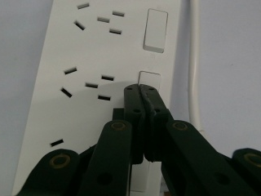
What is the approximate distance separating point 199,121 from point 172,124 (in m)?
0.055

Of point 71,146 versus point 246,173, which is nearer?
point 246,173

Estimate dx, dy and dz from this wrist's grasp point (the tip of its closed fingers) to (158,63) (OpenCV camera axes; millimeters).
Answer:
(11, -29, 4)

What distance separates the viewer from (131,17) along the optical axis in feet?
0.386

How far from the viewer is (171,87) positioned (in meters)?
0.116

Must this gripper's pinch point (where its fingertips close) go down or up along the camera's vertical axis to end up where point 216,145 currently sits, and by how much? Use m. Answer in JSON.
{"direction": "down", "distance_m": 0.031}

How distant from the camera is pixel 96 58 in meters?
0.111

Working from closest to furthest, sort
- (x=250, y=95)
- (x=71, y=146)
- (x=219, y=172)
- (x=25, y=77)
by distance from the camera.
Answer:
1. (x=219, y=172)
2. (x=71, y=146)
3. (x=25, y=77)
4. (x=250, y=95)

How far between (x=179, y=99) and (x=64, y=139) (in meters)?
0.089

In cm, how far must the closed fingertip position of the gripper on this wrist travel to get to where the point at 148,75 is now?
2.1

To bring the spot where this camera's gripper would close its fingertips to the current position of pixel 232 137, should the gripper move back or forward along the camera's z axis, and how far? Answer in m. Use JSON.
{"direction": "forward", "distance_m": 0.031}

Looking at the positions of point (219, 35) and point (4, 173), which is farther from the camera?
point (219, 35)

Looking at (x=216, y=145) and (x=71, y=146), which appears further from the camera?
(x=216, y=145)

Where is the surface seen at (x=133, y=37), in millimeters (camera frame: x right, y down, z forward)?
(2, -39, 116)

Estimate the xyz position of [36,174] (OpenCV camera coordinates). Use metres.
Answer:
(-0.029, 0.023, 0.053)

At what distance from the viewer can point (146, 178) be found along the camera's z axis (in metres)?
0.106

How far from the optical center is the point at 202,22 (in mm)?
152

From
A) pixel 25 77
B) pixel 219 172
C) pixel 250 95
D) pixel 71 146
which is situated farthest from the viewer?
pixel 250 95

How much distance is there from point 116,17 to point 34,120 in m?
0.083

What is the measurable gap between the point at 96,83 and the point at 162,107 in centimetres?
4.9

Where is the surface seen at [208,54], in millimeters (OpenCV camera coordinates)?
(65, -37, 149)

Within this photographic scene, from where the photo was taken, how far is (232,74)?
0.493 ft

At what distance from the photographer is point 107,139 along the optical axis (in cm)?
6.4

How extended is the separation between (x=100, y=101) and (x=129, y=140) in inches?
1.95

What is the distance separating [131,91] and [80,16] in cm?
6.3

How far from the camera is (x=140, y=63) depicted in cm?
11.5

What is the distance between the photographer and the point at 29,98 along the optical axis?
12.5 centimetres
